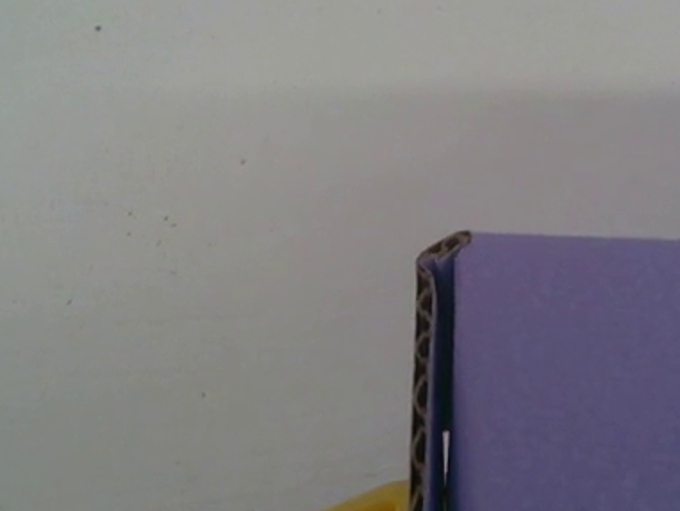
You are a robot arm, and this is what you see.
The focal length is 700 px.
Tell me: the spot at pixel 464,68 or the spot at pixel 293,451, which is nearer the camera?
The spot at pixel 293,451

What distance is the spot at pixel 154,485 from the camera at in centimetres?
17.6 centimetres

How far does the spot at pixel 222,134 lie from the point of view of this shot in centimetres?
21.3 centimetres

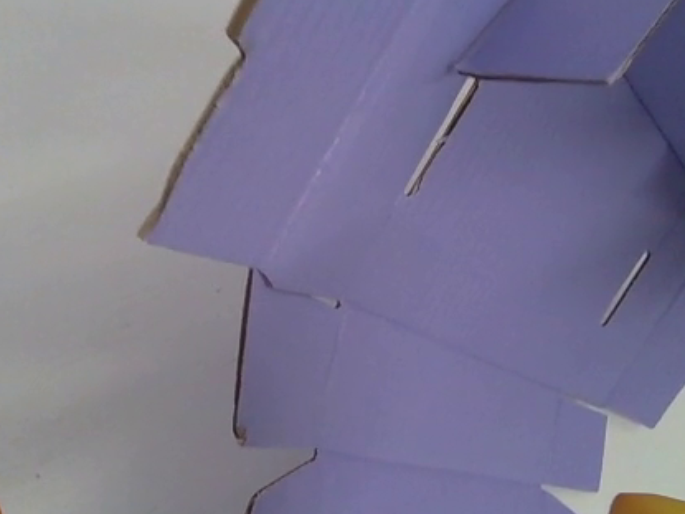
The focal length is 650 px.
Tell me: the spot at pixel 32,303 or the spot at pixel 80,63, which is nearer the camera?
The spot at pixel 32,303

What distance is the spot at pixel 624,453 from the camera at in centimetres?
32.4 centimetres

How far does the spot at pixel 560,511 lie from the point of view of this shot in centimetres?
28.6 centimetres

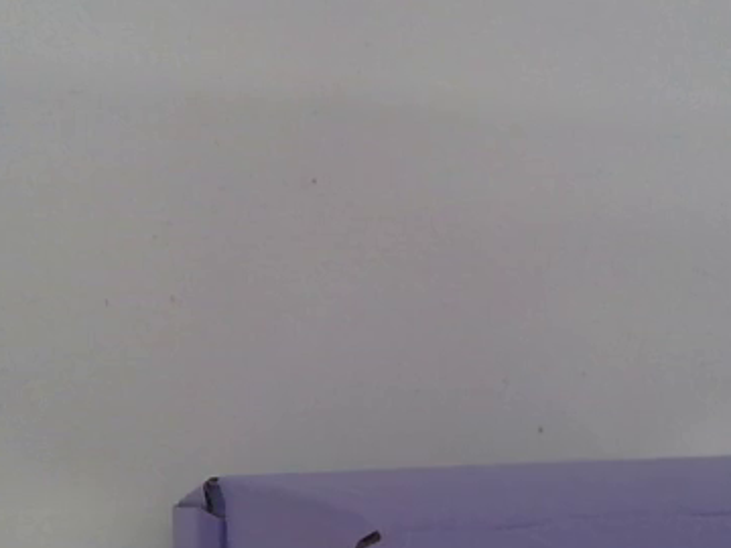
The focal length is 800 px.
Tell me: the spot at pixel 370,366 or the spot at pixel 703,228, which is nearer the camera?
The spot at pixel 370,366

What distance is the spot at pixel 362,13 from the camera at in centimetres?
32.7 centimetres

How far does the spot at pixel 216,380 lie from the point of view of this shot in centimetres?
23.6 centimetres

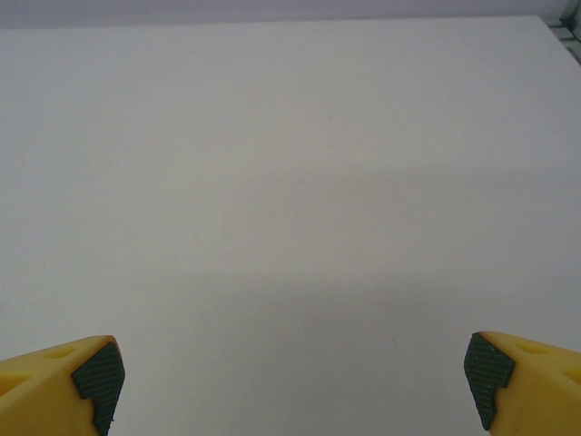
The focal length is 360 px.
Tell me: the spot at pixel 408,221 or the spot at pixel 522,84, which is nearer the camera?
The spot at pixel 408,221

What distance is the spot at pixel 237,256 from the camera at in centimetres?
20.7 centimetres

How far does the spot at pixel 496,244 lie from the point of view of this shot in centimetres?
20.5 centimetres

